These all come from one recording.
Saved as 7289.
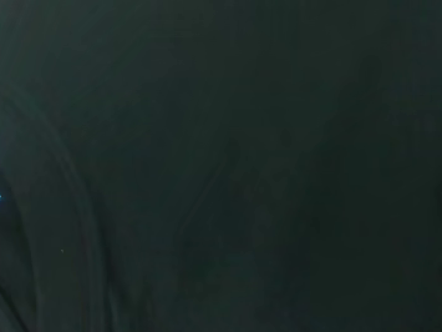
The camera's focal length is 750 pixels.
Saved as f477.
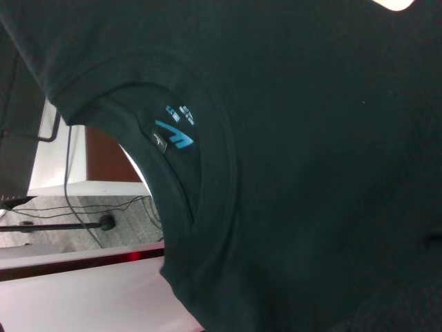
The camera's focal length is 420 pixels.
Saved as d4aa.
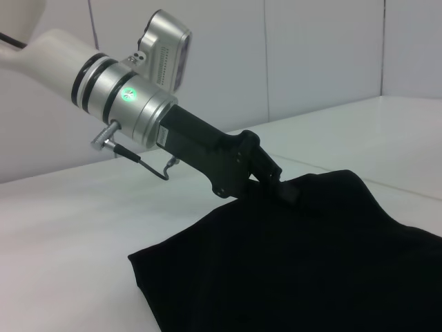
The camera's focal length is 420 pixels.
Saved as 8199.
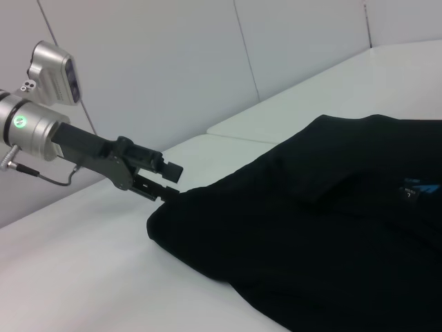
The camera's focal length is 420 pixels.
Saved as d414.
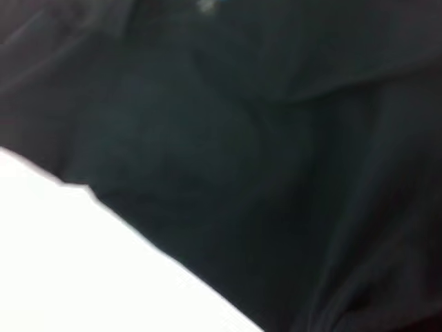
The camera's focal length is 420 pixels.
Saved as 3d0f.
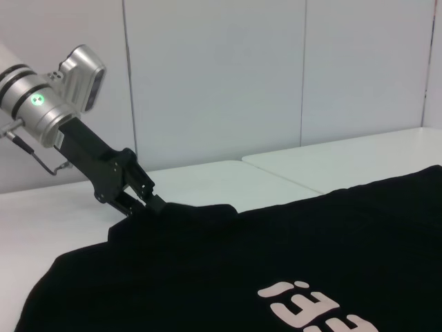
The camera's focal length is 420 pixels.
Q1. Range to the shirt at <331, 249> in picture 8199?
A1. 38.8 centimetres.

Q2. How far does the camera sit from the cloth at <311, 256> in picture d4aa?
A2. 38.3 centimetres.

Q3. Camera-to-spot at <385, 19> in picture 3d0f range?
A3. 98.9 centimetres.

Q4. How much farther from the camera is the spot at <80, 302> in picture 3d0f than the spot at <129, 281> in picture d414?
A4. 6.6 centimetres.

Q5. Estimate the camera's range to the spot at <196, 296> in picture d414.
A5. 27.4 centimetres.

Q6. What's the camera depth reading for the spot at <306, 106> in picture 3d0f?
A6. 95.8 centimetres.

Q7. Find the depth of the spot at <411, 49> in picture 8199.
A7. 102.8 centimetres.

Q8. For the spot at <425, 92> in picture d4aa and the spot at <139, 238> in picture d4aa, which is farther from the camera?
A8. The spot at <425, 92> in picture d4aa.

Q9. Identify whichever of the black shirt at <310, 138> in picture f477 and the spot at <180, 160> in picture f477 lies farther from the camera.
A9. The spot at <180, 160> in picture f477.

